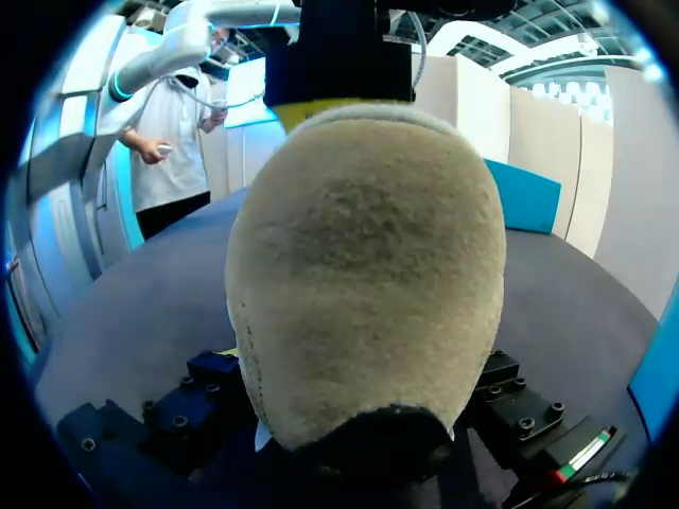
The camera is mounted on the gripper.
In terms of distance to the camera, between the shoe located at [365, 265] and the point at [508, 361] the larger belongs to the point at [508, 361].
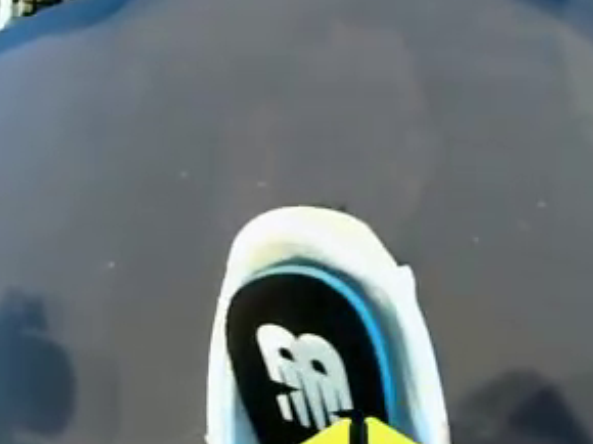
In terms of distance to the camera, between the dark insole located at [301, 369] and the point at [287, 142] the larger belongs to the point at [287, 142].
